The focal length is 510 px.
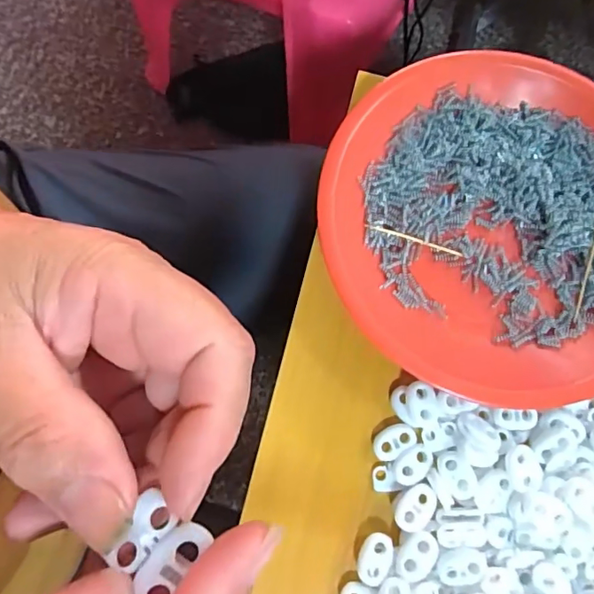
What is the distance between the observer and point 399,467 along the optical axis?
9.88 inches

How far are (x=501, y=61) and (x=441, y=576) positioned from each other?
27.3 cm

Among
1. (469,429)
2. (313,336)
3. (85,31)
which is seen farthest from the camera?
(85,31)

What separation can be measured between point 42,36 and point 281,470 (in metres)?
0.991

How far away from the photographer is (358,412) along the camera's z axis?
0.264 m

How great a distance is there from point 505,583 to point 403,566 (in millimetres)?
47

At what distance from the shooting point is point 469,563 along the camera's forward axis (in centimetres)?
23.1

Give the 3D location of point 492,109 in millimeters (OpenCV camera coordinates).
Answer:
(115, -110, 291)

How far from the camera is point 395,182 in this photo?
0.283m

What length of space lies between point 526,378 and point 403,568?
4.23 inches

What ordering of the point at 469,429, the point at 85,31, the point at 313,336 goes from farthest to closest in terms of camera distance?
1. the point at 85,31
2. the point at 313,336
3. the point at 469,429

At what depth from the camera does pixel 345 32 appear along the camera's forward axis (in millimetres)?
602

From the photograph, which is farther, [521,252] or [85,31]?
[85,31]

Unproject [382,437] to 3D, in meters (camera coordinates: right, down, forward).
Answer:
(0.043, 0.070, 0.255)

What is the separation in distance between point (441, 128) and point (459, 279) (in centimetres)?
8.9

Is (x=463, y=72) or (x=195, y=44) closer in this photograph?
(x=463, y=72)

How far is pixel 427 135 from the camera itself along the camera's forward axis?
0.288 metres

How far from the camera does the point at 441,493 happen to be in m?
0.244

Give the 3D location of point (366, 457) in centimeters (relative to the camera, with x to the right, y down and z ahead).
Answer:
(3.5, 8.0, 25.7)

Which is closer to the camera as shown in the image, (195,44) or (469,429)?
(469,429)

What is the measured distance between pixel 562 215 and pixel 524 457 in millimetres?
133

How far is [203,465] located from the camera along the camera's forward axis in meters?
0.121

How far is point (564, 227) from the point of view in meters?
0.273
